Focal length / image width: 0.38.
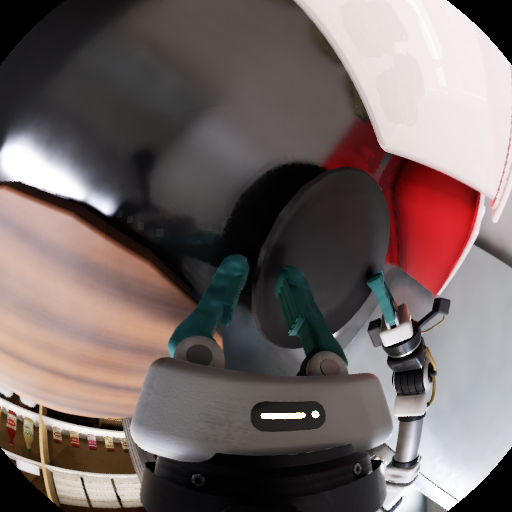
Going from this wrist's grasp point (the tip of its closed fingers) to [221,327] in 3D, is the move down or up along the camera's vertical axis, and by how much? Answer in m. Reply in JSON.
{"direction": "down", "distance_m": 0.049}

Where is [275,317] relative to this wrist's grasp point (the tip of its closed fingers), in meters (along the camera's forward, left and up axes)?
(0.044, -0.014, -0.043)

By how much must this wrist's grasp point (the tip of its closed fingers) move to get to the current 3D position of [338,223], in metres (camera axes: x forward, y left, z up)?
(0.038, -0.070, 0.041)

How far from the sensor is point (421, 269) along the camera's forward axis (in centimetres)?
32.0

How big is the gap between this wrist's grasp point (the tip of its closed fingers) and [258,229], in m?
0.033

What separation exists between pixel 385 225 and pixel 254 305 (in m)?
0.189

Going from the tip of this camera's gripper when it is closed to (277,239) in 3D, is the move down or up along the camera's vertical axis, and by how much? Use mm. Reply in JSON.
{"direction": "up", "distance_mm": 23}

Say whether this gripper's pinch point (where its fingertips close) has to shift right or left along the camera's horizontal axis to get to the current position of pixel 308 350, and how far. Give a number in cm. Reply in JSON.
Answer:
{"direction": "right", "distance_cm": 2.1}

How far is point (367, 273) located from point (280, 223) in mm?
209

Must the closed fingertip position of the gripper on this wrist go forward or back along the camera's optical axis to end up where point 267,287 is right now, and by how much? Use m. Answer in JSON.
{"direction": "forward", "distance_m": 0.020}

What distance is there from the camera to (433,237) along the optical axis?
0.692ft

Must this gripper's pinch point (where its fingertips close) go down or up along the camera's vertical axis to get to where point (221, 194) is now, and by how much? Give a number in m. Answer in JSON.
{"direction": "up", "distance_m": 0.049}

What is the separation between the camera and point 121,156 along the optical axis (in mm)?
70

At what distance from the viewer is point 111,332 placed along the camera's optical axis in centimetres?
8.6

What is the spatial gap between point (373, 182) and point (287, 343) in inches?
6.85

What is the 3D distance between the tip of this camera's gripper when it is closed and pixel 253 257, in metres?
0.023

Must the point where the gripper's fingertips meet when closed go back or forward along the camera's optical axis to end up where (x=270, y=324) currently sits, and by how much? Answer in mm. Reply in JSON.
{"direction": "forward", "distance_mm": 33}

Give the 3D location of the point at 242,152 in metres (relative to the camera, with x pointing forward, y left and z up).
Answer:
(0.103, 0.008, 0.062)

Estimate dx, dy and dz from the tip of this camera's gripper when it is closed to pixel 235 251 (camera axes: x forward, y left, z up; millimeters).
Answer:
(9, 18, 15)

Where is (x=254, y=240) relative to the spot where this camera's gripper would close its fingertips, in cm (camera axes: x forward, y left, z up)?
(1.4, 0.5, 2.3)
